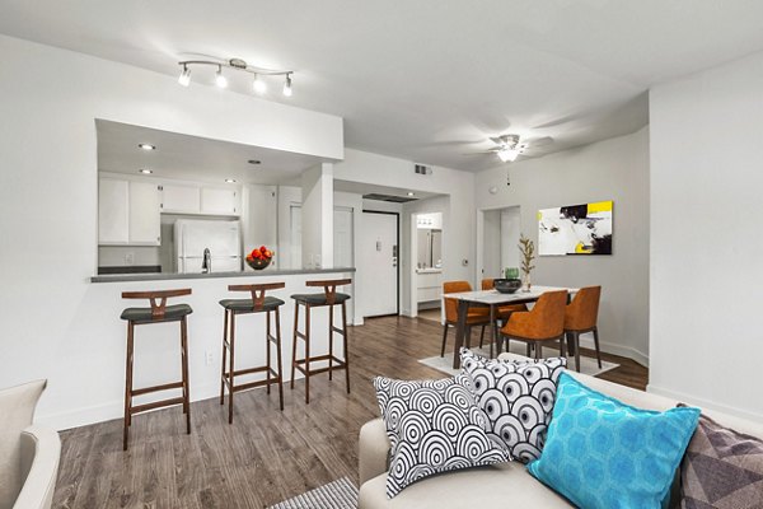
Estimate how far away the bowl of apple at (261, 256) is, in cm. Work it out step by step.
Opposite edges: (245, 257), (273, 257)
Actual span ≈ 27.4 cm
Apparent span = 273 - 245 = 28 px
Focal length ≈ 360 px
Distance = focal length · actual span / apparent span = 360 · 27.4 / 28 = 352.3 cm
